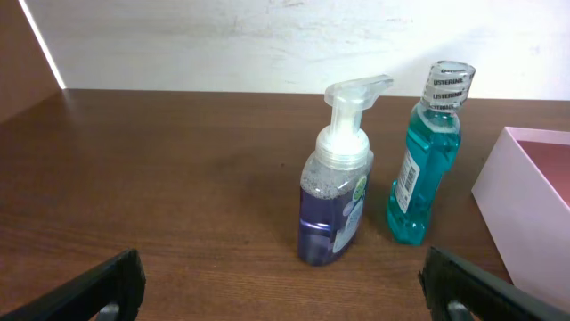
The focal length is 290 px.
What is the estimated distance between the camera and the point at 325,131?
8.88 inches

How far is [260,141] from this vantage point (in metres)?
0.460

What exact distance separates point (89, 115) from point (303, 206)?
0.508 m

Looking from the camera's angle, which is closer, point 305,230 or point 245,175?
point 305,230

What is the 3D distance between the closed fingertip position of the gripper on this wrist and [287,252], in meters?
0.199

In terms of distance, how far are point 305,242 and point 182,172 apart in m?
0.217

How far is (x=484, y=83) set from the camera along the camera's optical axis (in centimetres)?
57.2

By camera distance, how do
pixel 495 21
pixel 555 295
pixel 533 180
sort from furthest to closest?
pixel 495 21 → pixel 533 180 → pixel 555 295

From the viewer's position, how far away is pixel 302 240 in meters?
0.264

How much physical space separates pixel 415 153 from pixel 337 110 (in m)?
0.093

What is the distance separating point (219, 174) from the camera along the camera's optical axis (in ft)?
1.284

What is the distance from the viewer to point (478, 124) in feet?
1.624

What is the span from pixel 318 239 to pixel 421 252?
0.111 m

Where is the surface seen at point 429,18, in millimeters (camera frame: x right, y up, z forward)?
(259, 259, 519)

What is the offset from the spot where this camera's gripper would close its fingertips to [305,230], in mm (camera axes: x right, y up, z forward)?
(18, -27, 159)

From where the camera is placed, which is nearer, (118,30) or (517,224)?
(517,224)

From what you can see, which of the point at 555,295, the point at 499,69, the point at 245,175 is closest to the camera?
the point at 555,295

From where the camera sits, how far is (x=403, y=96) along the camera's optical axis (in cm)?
59.6

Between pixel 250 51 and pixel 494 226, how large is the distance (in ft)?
1.632

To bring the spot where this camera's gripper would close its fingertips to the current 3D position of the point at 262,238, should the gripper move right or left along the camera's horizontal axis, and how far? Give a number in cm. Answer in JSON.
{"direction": "left", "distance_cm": 2.4}

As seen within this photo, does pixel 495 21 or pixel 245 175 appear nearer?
pixel 245 175

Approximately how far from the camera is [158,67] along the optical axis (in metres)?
0.616

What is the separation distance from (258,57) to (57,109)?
41.8 cm

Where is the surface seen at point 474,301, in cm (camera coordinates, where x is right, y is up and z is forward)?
(4.6, -3.5, 7.1)

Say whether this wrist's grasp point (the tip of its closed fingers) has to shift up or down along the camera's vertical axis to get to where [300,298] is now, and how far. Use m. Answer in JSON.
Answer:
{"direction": "down", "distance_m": 0.083}

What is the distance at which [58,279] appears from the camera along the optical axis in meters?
0.264

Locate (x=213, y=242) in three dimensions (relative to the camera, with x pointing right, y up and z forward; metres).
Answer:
(-0.076, -0.083, 0.297)
